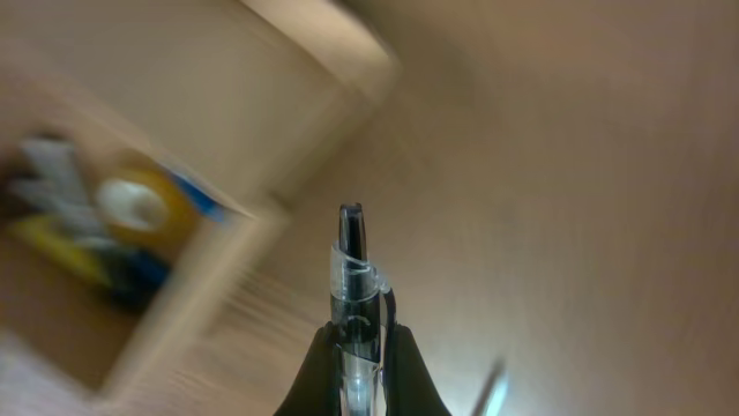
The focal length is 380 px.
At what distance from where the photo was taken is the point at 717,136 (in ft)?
0.968

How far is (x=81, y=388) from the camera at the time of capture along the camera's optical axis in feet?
1.010

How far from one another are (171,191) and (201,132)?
53mm

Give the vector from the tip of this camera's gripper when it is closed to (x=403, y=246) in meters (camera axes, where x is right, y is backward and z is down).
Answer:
(0.030, -0.206, -0.003)

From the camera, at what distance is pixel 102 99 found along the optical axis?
30.0 centimetres

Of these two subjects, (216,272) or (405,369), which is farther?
(216,272)

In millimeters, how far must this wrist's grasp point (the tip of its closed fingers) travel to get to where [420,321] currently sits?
221

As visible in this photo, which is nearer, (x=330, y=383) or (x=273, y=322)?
(x=330, y=383)

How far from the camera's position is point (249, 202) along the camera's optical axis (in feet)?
0.990

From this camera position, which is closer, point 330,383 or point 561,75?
point 330,383

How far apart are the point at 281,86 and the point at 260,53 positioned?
0.031 metres

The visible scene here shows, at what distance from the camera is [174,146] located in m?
0.301

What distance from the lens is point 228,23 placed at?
0.976 ft

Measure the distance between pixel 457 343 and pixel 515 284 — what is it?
0.219 ft

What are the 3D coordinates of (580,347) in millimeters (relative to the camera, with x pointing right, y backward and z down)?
(174, -302, 114)

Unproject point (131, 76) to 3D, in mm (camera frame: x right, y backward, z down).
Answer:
(-190, -300, -105)

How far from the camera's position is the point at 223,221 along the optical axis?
302 mm

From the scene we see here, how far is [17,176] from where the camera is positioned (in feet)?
0.988

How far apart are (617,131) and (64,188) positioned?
447 mm

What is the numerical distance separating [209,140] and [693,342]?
423 millimetres

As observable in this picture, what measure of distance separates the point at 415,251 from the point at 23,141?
12.98 inches

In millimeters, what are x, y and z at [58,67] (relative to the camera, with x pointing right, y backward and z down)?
(-249, -300, -112)

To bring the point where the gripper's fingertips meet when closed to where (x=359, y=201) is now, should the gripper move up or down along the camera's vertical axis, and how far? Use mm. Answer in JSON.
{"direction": "up", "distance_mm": 39}

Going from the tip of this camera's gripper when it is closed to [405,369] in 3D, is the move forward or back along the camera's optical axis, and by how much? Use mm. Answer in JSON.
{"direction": "back", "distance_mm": 26}

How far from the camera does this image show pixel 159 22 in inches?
11.74
